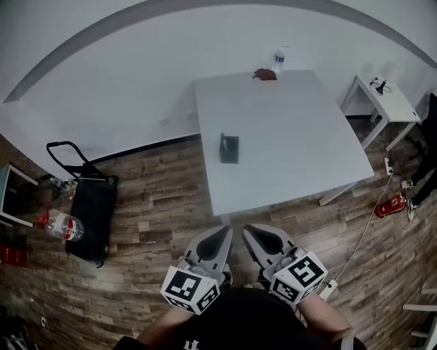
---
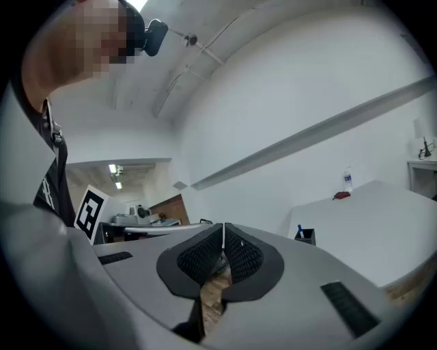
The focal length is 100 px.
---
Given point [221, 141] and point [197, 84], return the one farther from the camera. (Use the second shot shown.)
Point [197, 84].
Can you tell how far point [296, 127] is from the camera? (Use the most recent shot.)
Approximately 0.71 m.
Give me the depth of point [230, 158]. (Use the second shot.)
Approximately 1.14 m.
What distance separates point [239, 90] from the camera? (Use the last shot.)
Approximately 0.98 m.
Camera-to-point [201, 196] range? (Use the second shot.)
Approximately 1.68 m.
